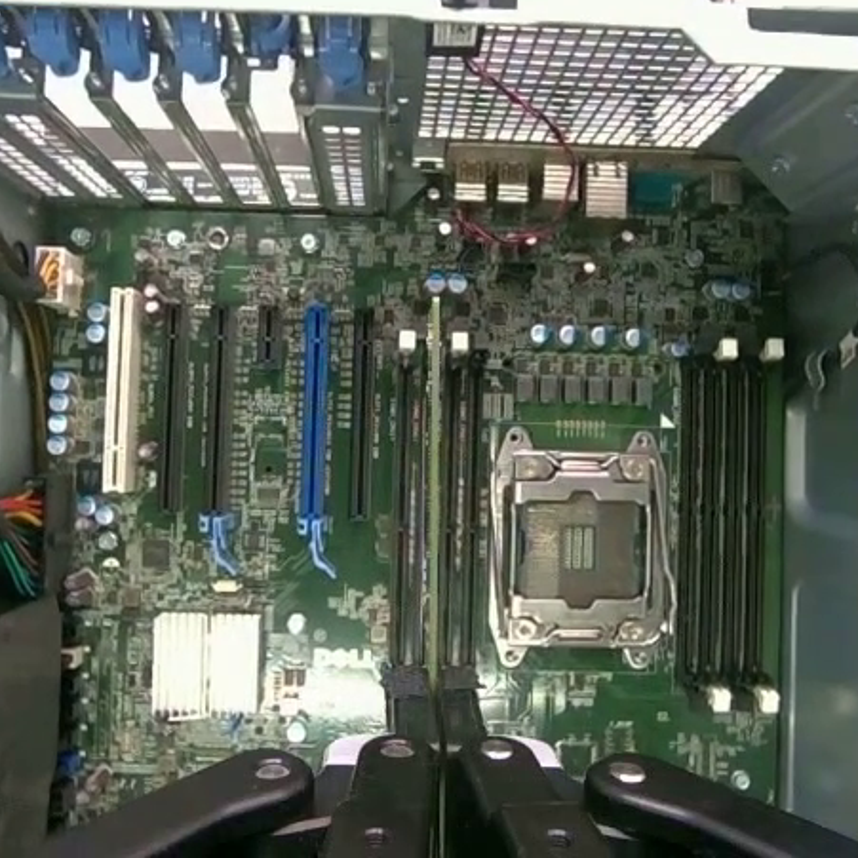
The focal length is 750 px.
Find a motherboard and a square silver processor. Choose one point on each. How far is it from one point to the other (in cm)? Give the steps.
Motherboard: pixel (364, 448), depth ≈ 32.5 cm
Square silver processor: pixel (579, 567), depth ≈ 32.3 cm
Gap in the image plane ≈ 10.6 cm
Depth gap = 32.5 - 32.3 = 0.2 cm
Distance = √(gap in the image plane² + depth gap²) = √(10.6² + 0.2²) = 10.6 cm
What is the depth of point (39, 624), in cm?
27.9
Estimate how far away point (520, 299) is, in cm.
32.9
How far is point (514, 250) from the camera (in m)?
0.328
